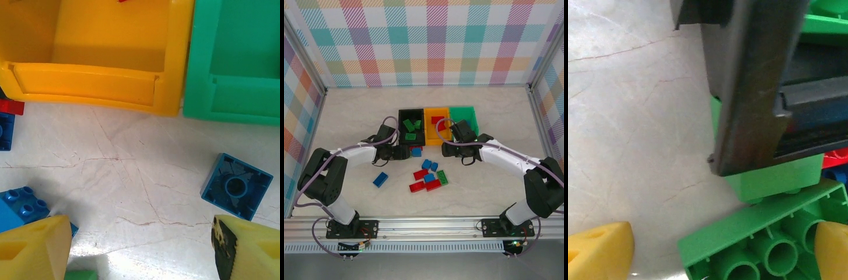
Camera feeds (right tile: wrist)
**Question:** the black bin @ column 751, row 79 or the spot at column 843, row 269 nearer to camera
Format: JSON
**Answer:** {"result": "black bin @ column 751, row 79"}

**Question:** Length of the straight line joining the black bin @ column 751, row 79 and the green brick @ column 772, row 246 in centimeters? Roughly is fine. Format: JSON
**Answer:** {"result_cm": 6}

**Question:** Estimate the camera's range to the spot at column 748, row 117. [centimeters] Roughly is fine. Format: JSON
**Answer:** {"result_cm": 5}

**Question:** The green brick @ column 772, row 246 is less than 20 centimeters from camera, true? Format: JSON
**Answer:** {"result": true}

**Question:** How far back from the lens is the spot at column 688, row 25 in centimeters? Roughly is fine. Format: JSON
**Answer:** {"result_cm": 10}

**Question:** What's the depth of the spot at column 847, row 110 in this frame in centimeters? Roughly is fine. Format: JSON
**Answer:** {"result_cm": 7}

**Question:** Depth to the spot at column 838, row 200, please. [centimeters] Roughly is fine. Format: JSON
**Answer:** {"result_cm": 9}

